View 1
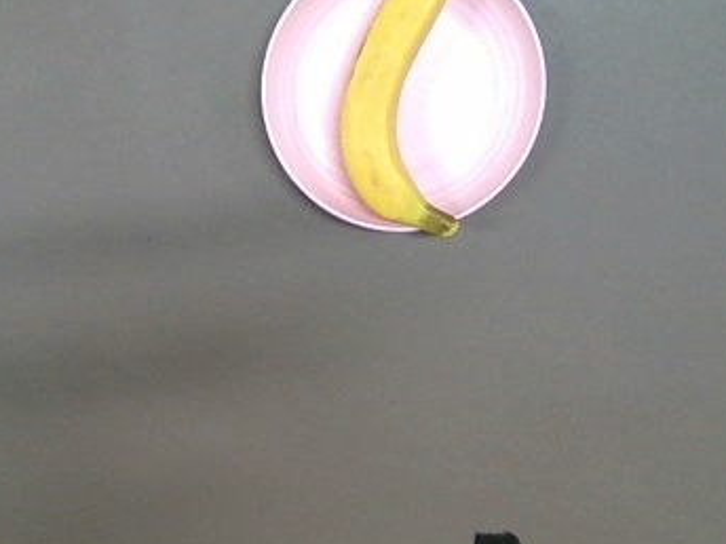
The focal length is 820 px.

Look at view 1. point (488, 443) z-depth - 65.3 cm
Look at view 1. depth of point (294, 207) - 60.7 cm
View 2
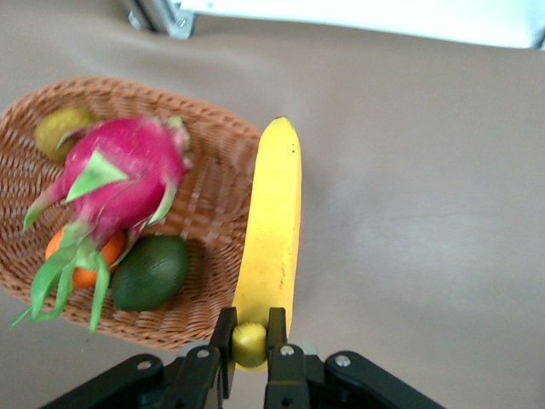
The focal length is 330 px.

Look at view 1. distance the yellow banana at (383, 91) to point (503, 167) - 10.4 cm
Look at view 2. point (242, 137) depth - 33.1 cm
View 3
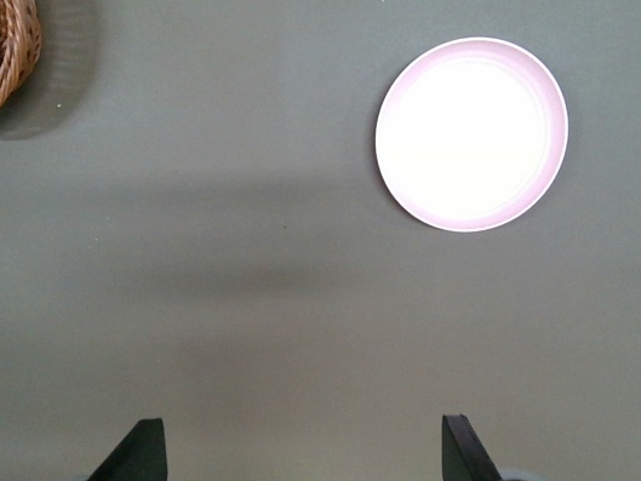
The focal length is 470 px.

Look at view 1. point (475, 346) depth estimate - 63.5 cm
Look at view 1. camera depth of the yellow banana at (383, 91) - 55.5 cm
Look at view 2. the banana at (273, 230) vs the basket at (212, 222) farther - The basket
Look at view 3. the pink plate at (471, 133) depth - 49.4 cm
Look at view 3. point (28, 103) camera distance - 54.0 cm
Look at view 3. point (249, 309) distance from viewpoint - 57.6 cm
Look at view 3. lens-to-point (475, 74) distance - 47.8 cm
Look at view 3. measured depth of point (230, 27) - 50.0 cm
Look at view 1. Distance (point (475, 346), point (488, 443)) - 8.0 cm
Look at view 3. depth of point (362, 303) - 56.0 cm
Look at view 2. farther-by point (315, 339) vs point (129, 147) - 8.4 cm
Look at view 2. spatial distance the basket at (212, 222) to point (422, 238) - 24.3 cm
